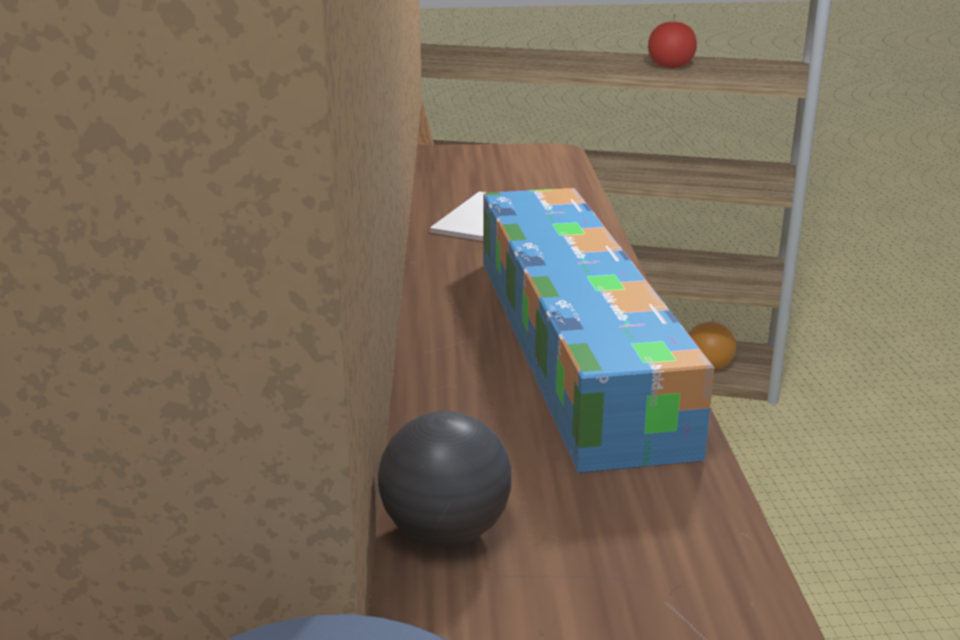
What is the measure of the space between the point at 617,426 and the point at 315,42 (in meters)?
0.189

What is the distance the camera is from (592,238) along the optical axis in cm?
46.2

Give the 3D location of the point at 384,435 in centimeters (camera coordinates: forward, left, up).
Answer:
(37.6, 3.3, -3.9)

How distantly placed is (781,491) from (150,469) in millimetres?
1301

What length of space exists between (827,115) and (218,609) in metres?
3.176

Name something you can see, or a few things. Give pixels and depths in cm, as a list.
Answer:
- ball (444, 478): 30.9 cm

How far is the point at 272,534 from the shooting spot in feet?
0.858

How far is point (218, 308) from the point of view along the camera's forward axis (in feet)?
0.776

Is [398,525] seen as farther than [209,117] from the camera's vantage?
Yes

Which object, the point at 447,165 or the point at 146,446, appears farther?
the point at 447,165

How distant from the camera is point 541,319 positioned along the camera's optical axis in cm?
40.6

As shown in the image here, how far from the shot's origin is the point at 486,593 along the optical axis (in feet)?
1.022

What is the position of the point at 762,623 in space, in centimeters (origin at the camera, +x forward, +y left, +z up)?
(30.0, -7.7, -8.2)

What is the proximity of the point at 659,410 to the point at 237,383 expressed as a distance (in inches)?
6.41

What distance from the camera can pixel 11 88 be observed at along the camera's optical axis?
0.215m

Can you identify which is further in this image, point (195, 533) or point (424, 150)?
point (424, 150)

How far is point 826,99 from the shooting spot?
11.020 ft

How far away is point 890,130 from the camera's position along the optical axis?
3.043m
